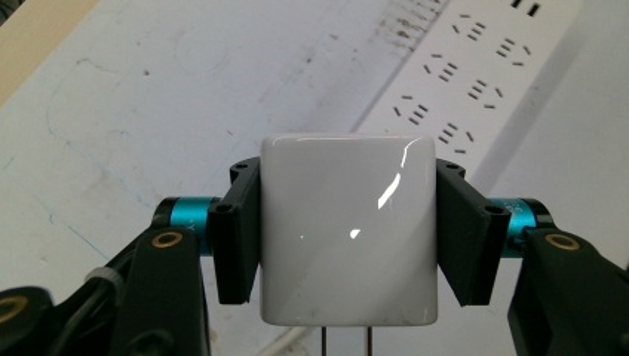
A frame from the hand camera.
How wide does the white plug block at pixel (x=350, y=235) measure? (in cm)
I'd put it at 4.9 centimetres.
